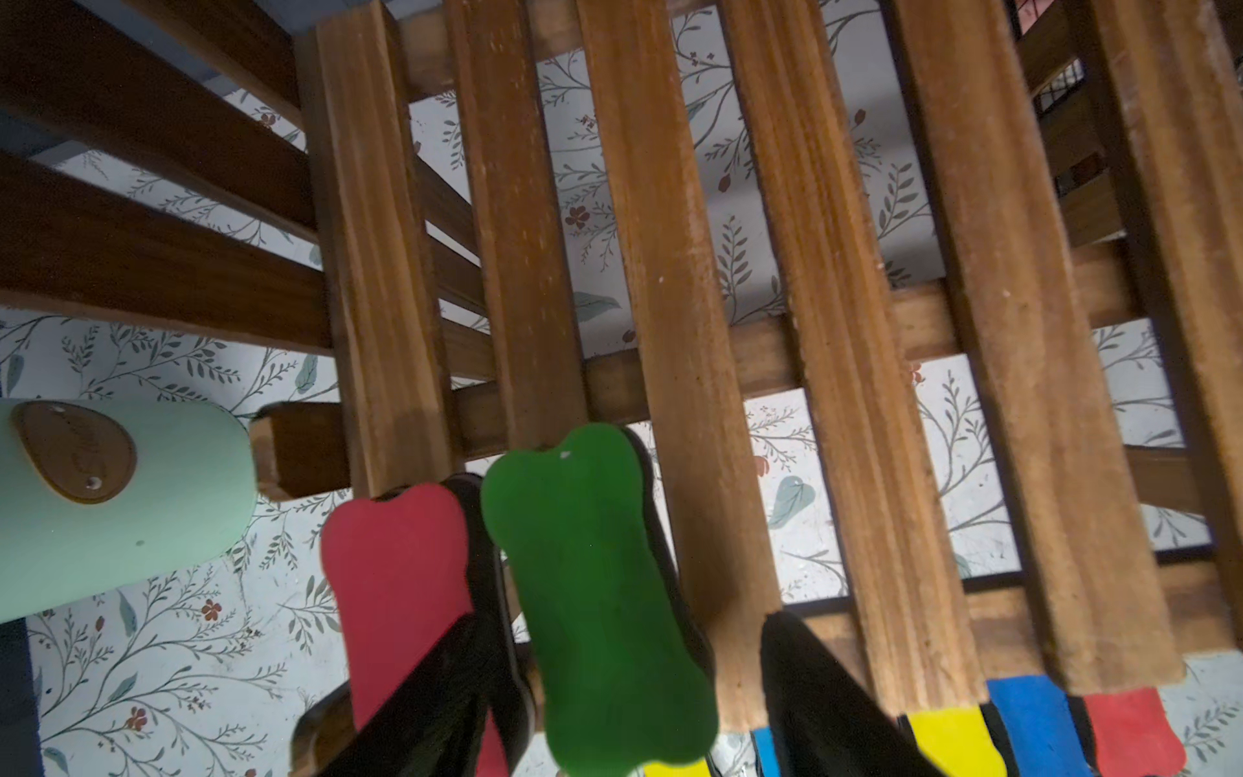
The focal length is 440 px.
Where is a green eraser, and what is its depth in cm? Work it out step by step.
Pixel: (567, 500)
Opposite edges: (528, 626), (671, 584)
Apparent size = √((671 - 528)² + (626 - 584)²) = 149 px
Real size ≈ 3.2 cm
Depth = focal length × real size / apparent size = 440 × 3.2 / 149 = 9.4 cm
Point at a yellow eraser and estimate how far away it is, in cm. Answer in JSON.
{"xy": [951, 732], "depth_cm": 21.3}
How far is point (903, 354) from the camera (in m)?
0.105
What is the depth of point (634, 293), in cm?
11.4
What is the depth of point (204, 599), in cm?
30.0
